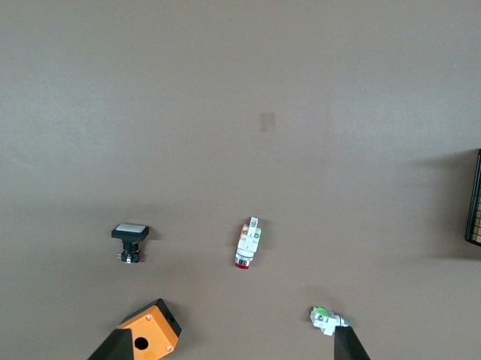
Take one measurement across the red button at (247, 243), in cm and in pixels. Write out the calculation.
True size ~ 8.2 cm
Endpoints: (242, 267), (254, 218)
Size in the image = sqrt((254 - 242)**2 + (267 - 218)**2) = 50 px
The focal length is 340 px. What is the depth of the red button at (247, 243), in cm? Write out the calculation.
Distance = focal length * true size / size in the image = 340 * 8.2 / 50 = 55.8 cm
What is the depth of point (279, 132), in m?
0.545
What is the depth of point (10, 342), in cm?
59.0
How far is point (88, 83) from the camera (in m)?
0.532
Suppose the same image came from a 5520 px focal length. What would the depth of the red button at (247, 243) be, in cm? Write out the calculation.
Distance = focal length * true size / size in the image = 5520 * 8.2 / 50 = 905.3 cm
